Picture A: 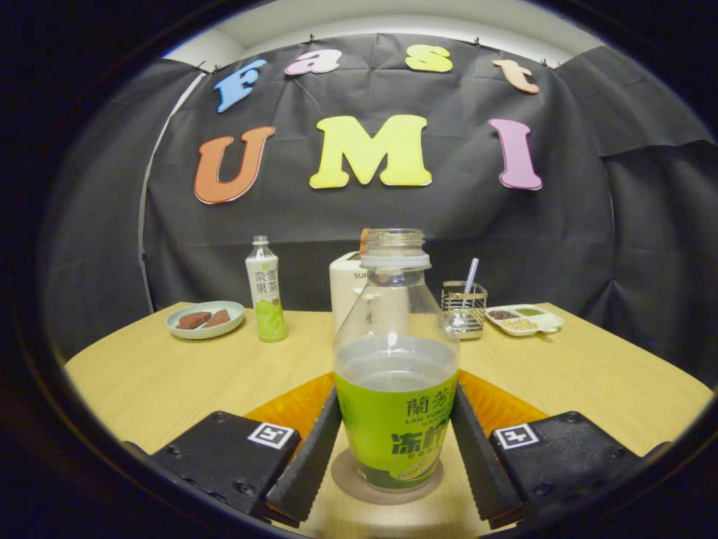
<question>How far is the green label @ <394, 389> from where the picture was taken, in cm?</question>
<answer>8.5 centimetres.</answer>
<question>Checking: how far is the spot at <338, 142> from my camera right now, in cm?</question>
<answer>60.8 centimetres.</answer>
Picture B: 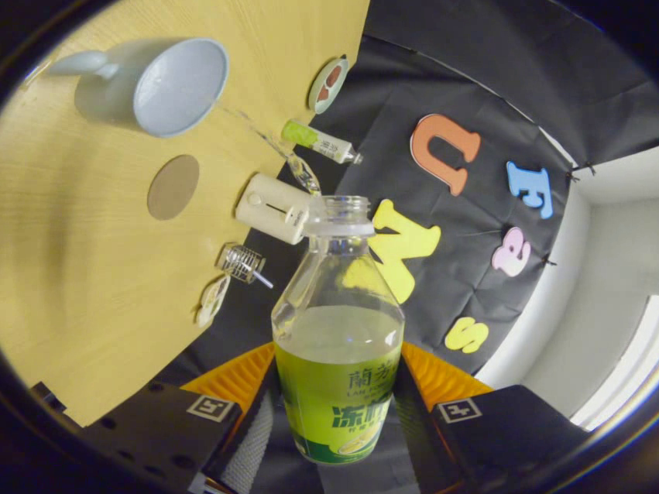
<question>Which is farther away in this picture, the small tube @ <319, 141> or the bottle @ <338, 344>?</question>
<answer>The small tube.</answer>
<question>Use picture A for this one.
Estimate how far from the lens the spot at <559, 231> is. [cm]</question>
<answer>54.9 centimetres.</answer>
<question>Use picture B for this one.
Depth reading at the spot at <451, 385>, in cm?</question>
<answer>7.6 centimetres.</answer>
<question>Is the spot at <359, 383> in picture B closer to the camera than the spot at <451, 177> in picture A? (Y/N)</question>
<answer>Y.</answer>
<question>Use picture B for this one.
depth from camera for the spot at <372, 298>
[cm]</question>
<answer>9.5 centimetres.</answer>
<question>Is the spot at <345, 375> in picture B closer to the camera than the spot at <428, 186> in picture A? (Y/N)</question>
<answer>Y.</answer>
